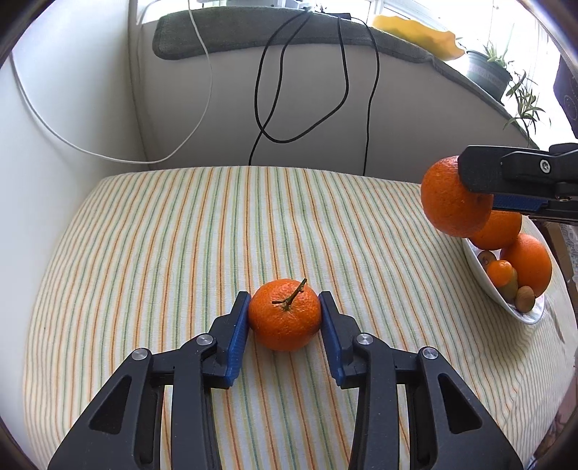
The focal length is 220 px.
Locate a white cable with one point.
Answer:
(87, 152)

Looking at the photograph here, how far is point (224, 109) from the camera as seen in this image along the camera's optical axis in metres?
0.282

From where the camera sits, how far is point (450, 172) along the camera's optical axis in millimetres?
69

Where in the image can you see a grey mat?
[253, 32]

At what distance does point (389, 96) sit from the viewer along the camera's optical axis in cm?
28.0

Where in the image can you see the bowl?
[506, 304]

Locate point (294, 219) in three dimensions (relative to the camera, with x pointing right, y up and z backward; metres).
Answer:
(0.008, 0.017, -0.177)

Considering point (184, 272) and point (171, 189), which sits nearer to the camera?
point (184, 272)

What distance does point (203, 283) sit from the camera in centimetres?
13.1

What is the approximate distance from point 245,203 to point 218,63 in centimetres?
22.8

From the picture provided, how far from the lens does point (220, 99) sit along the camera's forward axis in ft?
0.883

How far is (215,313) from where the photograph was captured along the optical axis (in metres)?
0.120

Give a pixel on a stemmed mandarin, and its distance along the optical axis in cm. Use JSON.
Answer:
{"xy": [285, 315], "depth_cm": 9.4}

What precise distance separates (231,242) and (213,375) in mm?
103

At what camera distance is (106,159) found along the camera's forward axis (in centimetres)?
19.3

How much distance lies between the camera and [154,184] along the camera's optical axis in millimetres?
187

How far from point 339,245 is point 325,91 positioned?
0.829ft

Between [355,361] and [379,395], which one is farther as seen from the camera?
[355,361]

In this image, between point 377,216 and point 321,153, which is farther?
point 321,153

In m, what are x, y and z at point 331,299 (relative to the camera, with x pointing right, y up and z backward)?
(0.023, -0.030, -0.107)

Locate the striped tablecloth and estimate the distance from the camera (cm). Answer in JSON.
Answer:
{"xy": [216, 235], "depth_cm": 15.6}

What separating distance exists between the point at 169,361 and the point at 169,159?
1.192ft
